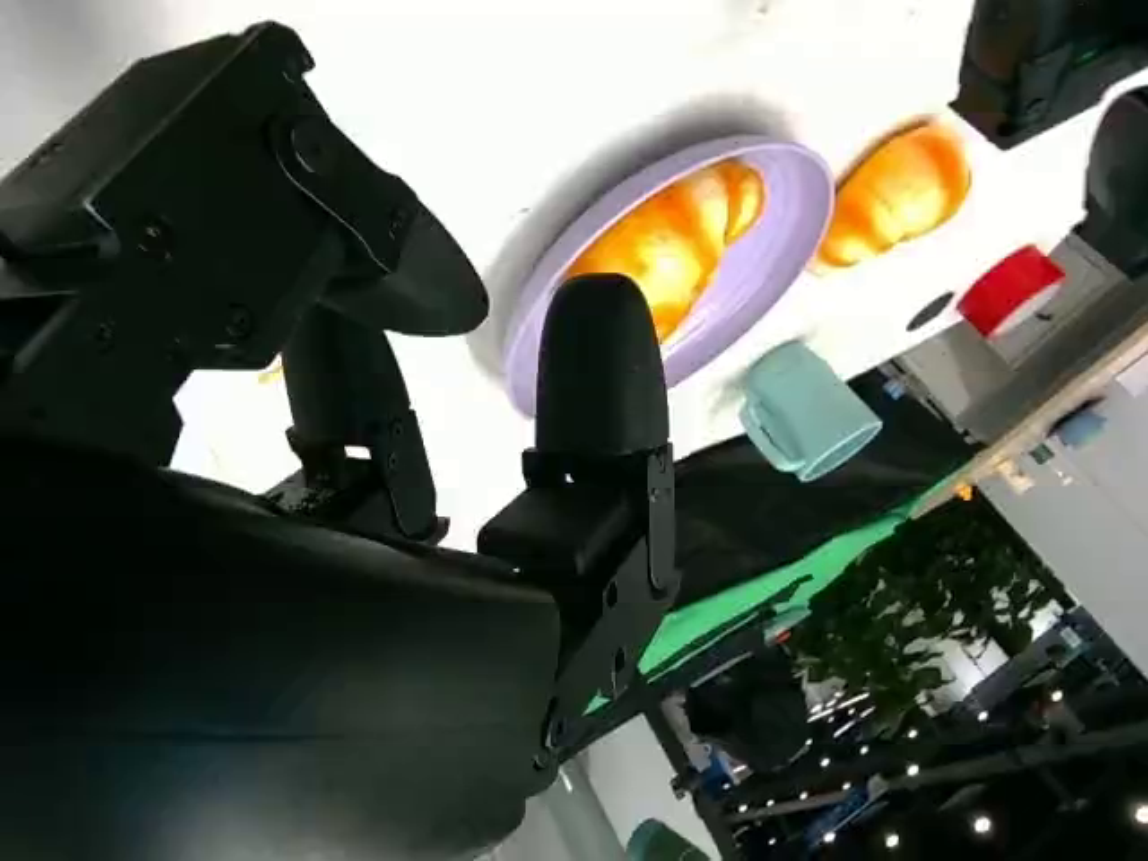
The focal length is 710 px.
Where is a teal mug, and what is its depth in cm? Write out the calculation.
Location: (802, 417)
Edges: (753, 365), (845, 461)
Span in the image = sqrt((845 - 753)**2 + (461 - 365)**2) = 133 px
Real span ~ 10.8 cm
Distance from the camera = focal length * real span / span in the image = 710 * 10.8 / 133 = 57.7 cm
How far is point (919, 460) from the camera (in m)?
1.141
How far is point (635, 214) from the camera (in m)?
0.281
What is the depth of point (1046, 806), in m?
3.604
